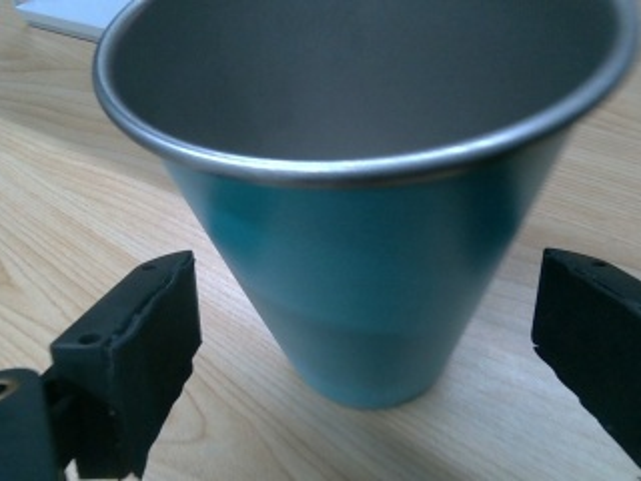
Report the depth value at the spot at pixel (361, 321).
Approx. 9.0 cm
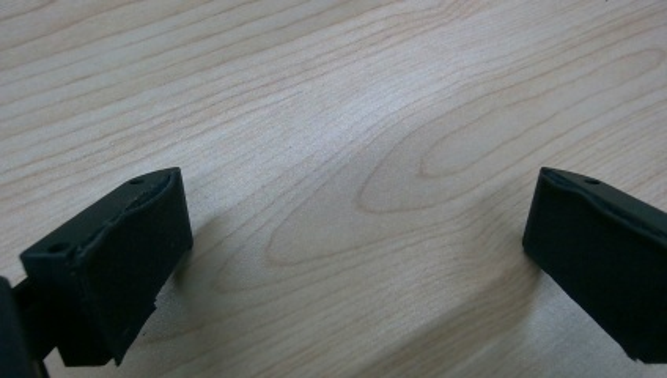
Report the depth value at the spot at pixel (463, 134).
Approx. 11.8 cm
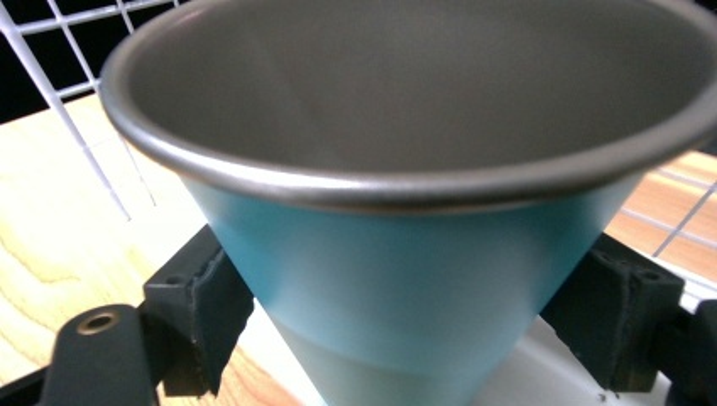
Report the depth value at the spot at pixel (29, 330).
Approx. 17.6 cm
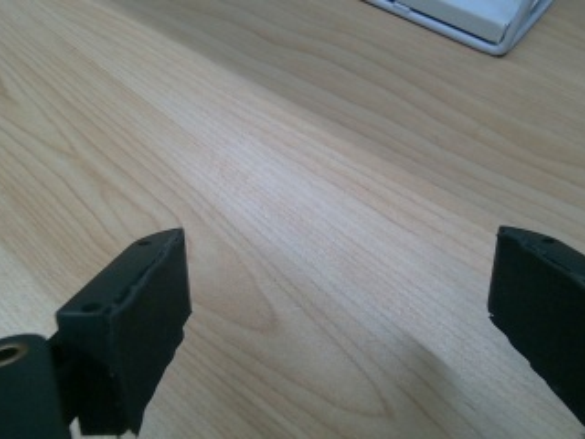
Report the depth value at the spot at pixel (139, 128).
Approx. 16.8 cm
